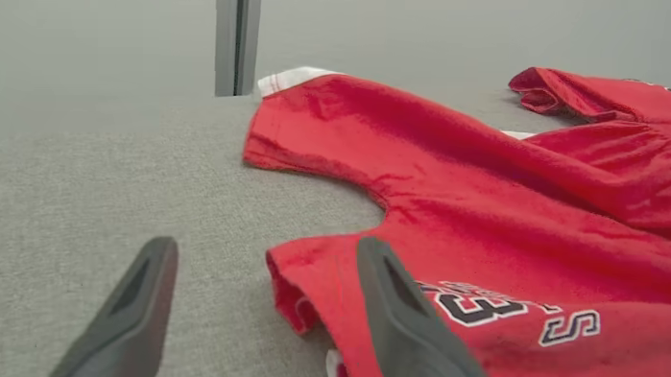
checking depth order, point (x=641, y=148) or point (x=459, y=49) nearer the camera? point (x=641, y=148)
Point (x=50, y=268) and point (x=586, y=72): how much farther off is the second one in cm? 83.8 centimetres
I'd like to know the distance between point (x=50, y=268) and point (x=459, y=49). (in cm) 80.5 centimetres
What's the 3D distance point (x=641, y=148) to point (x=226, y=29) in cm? 54.8 centimetres
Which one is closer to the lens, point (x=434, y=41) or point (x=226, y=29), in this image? point (x=226, y=29)
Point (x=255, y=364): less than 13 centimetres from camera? no
